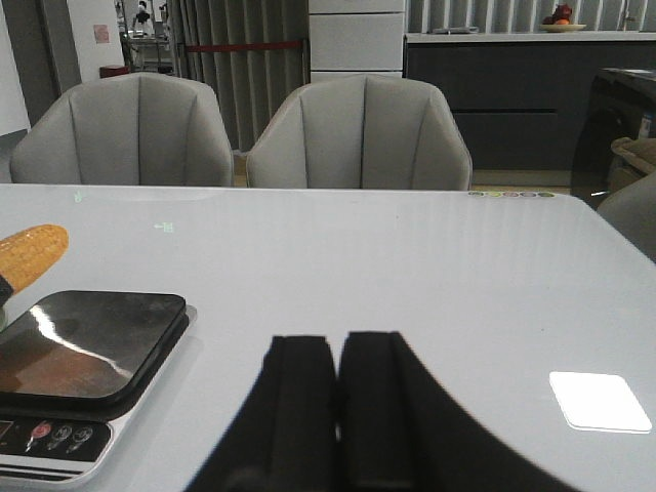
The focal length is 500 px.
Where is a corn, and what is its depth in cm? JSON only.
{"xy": [29, 252], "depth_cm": 35.9}
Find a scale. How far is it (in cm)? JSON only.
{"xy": [87, 342], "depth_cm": 39.7}
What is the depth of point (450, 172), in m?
1.008
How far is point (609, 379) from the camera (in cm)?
40.4
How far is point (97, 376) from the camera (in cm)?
36.0
